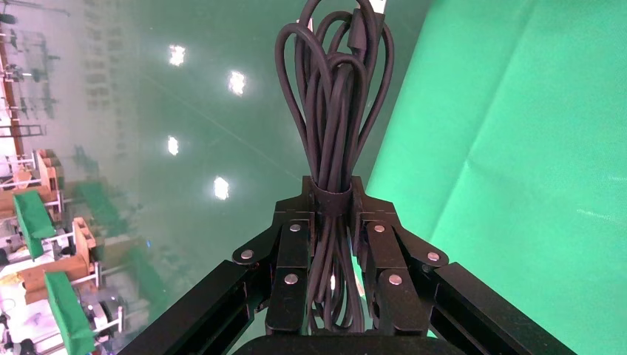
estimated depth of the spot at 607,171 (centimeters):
32
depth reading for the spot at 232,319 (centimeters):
10
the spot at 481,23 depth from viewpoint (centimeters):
36
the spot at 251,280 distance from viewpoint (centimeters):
10
